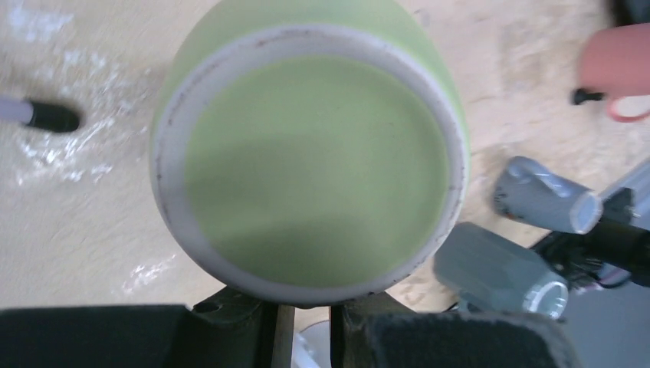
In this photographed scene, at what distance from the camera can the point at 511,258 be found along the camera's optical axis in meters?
0.321

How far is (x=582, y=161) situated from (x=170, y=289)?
1.768ft

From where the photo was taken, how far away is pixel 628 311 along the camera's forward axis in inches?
24.41

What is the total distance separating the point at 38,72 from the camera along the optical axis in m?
0.204

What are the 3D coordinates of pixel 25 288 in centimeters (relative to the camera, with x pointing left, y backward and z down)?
(21.3, -22.9, 7.1)

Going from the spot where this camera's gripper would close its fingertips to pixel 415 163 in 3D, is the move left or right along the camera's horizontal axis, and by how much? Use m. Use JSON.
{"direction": "right", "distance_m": 0.024}

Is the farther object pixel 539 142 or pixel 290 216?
pixel 539 142

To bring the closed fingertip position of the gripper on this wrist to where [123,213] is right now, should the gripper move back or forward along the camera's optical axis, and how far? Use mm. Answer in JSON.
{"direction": "forward", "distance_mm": 94}

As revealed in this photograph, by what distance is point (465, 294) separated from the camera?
353 millimetres

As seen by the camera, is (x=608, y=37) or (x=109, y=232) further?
(x=608, y=37)

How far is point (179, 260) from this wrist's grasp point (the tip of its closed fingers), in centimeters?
16.9

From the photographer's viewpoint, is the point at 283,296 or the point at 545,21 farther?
the point at 545,21

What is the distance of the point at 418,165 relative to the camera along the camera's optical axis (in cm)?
6.0

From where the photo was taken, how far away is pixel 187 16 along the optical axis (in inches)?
8.99

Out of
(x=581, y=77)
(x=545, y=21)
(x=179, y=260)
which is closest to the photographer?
(x=179, y=260)

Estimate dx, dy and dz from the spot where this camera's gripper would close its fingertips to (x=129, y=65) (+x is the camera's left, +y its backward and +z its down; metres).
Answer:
(0.129, -0.074, -0.107)

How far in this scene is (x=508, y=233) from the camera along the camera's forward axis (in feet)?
1.420

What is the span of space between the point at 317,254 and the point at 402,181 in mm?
22

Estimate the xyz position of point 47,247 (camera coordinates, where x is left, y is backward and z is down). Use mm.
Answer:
(198, -228, 42)

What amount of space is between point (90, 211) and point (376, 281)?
0.801 feet

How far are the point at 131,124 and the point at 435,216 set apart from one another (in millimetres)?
237

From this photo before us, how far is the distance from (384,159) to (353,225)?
14mm

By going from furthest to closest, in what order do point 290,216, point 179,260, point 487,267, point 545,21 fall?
point 545,21 > point 487,267 > point 179,260 > point 290,216

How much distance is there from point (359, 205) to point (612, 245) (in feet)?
1.813

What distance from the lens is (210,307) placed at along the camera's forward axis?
7.1 centimetres

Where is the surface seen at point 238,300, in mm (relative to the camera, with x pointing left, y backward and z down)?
(21, -76, 26)

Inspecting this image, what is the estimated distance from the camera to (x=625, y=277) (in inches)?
18.29
